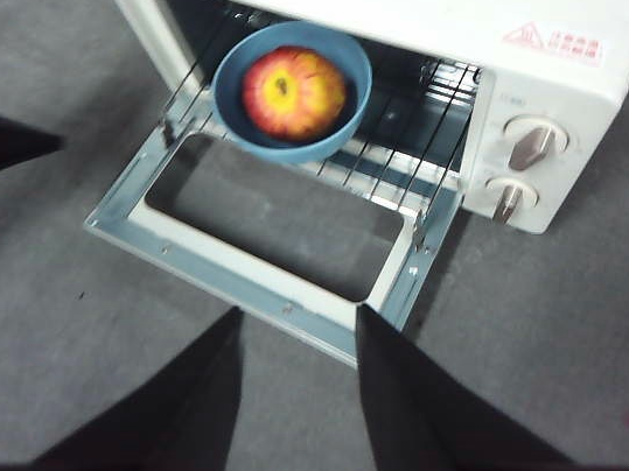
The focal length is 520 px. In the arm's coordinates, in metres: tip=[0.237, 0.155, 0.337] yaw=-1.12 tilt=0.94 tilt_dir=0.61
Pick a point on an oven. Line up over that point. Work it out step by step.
Oven: at (502, 35)
Spot straight below the gripper: (385, 458)
Error right in the picture ≈ 0.091 m
Error up in the picture ≈ 0.187 m
Picture right, in the arm's axes = (cos(yaw), sin(yaw)) = (cos(-1.12), sin(-1.12)) = (0.436, -0.900)
Picture up, in the arm's axes = (-sin(yaw), cos(yaw)) = (0.900, 0.436)
Move = error right * picture right + error up * picture up = 0.091 * (0.436, -0.900) + 0.187 * (0.900, 0.436) = (0.208, 0.000) m
New position = tip + move = (0.237, 0.155) + (0.208, 0.000) = (0.445, 0.155) m
Length of the move = sqrt(0.208^2 + 0.000^2) = 0.208 m
Lined up to begin with (within 0.02 m)? 0.208 >= 0.02, so no
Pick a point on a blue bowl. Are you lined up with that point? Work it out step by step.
Blue bowl: at (341, 49)
Spot straight below the gripper: (385, 458)
Error right in the picture ≈ -0.001 m
Error up in the picture ≈ 0.247 m
Picture right, in the arm's axes = (cos(yaw), sin(yaw)) = (cos(-1.12), sin(-1.12)) = (0.436, -0.900)
Picture up, in the arm's axes = (-sin(yaw), cos(yaw)) = (0.900, 0.436)
Move = error right * picture right + error up * picture up = -0.001 * (0.436, -0.900) + 0.247 * (0.900, 0.436) = (0.222, 0.109) m
New position = tip + move = (0.237, 0.155) + (0.222, 0.109) = (0.459, 0.264) m
Length of the move = sqrt(0.222^2 + 0.109^2) = 0.247 m
Lined up (within 0.02 m)? 0.247 >= 0.02, so no
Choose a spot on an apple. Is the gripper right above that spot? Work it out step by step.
Apple: at (292, 86)
Spot straight below the gripper: (385, 458)
Error right in the picture ≈ -0.037 m
Error up in the picture ≈ 0.217 m
Picture right, in the arm's axes = (cos(yaw), sin(yaw)) = (cos(-1.12), sin(-1.12)) = (0.436, -0.900)
Picture up, in the arm's axes = (-sin(yaw), cos(yaw)) = (0.900, 0.436)
Move = error right * picture right + error up * picture up = -0.037 * (0.436, -0.900) + 0.217 * (0.900, 0.436) = (0.179, 0.128) m
New position = tip + move = (0.237, 0.155) + (0.179, 0.128) = (0.416, 0.283) m
Length of the move = sqrt(0.179^2 + 0.128^2) = 0.220 m
Lined up (within 0.02 m)? 0.220 >= 0.02, so no
